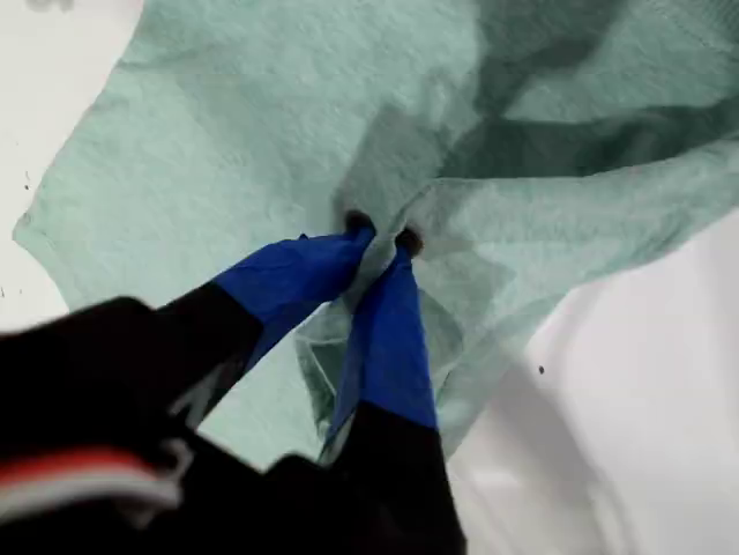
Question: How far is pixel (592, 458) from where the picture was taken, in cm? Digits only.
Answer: 20.5

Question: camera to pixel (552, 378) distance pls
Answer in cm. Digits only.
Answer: 20.3

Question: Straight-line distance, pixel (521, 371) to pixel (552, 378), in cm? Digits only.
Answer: 1.1

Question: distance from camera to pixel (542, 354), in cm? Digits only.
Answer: 20.2

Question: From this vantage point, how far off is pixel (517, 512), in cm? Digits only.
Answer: 22.7

